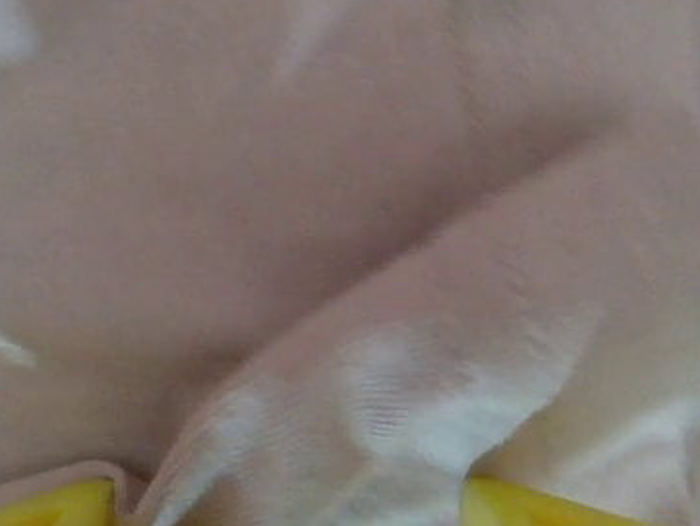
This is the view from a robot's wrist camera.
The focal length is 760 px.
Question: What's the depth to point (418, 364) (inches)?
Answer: about 3.5 in

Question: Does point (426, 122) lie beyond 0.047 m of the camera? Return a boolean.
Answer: true

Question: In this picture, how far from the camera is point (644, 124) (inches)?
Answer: about 3.6 in

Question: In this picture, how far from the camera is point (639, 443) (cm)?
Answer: about 10.1 cm

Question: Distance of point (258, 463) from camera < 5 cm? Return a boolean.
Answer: false

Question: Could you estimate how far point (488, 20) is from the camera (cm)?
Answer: about 8.6 cm

